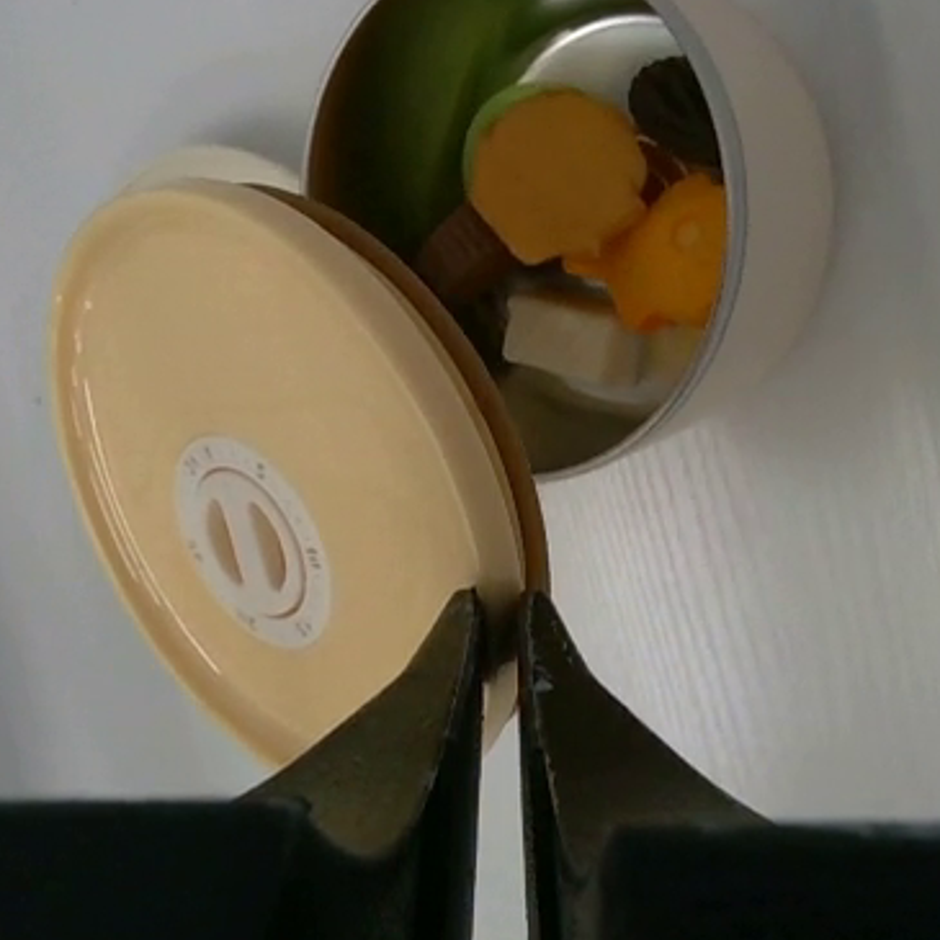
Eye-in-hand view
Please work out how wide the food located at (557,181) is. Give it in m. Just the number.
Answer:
0.041
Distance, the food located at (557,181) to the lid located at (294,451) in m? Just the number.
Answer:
0.115
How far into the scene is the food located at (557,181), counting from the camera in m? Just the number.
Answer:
0.243
